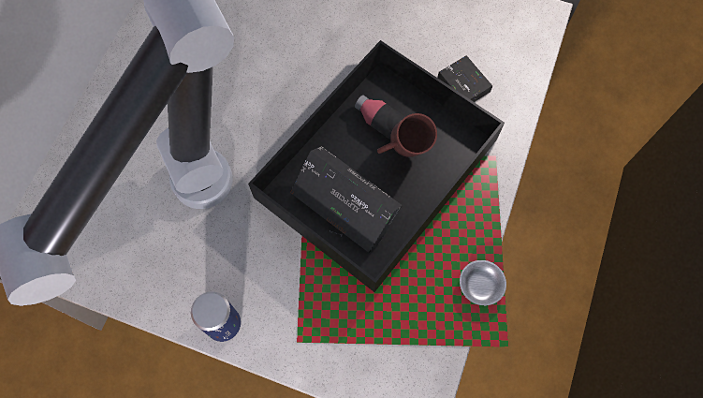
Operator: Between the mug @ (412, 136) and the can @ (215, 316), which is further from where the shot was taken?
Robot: mug
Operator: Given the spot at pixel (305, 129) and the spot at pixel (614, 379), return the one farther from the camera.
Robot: spot at pixel (614, 379)
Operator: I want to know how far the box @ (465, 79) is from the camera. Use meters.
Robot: 1.37
